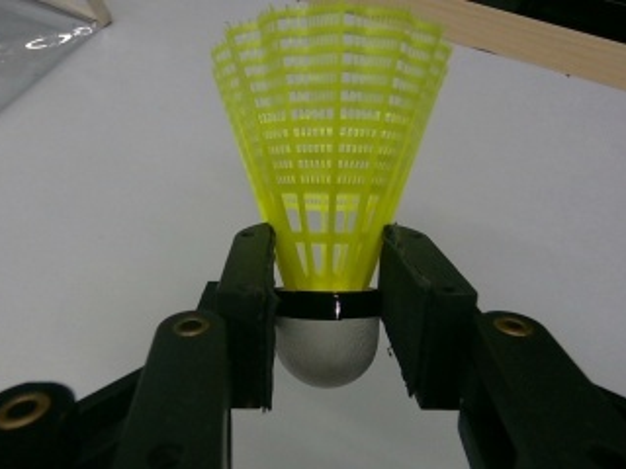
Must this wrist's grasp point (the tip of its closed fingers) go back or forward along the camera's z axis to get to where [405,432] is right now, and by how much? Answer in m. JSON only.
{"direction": "forward", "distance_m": 0.067}

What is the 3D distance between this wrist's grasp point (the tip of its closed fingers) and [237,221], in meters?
0.122

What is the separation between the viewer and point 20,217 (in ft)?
0.723

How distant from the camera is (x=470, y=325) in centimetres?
7.4

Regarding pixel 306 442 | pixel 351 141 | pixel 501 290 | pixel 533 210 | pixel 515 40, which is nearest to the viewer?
pixel 351 141

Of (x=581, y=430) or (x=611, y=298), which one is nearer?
(x=581, y=430)

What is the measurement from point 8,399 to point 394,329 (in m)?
0.066

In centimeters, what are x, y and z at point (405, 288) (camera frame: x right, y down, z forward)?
(1.8, 1.0, 8.2)

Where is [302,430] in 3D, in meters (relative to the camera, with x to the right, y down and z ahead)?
(-0.005, 0.082, 0.177)

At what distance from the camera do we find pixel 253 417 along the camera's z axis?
7.04 inches

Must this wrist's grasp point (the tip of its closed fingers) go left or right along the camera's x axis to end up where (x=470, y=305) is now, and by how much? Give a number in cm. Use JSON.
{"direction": "right", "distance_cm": 2.3}

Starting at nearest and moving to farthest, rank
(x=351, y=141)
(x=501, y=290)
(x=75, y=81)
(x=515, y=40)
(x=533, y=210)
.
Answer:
(x=351, y=141), (x=501, y=290), (x=533, y=210), (x=75, y=81), (x=515, y=40)

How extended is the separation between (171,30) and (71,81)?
0.080 metres

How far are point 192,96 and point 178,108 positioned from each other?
0.043ft

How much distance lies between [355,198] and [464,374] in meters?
0.040

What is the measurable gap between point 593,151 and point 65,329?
1.011 ft

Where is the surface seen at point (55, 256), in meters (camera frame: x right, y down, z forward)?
(-0.132, 0.011, 0.210)

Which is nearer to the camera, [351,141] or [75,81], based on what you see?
[351,141]

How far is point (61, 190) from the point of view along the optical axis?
0.231 m

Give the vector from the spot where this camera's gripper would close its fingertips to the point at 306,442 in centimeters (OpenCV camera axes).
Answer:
(-0.6, 8.0, 6.3)

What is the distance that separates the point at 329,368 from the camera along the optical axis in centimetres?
8.8

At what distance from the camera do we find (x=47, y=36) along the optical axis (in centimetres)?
29.6

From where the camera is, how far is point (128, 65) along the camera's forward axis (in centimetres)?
28.4

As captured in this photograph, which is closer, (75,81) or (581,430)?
(581,430)

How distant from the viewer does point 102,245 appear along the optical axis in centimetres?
21.5

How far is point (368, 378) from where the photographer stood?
7.47 inches

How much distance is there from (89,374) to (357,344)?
0.149m
